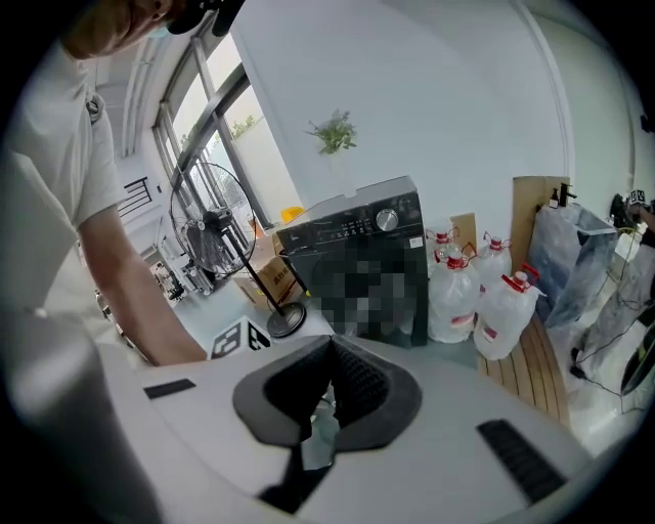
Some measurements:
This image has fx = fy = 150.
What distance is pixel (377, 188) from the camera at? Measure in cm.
~63.8cm

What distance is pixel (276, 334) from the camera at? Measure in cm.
~123.3cm

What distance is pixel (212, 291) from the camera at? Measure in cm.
~281.7cm

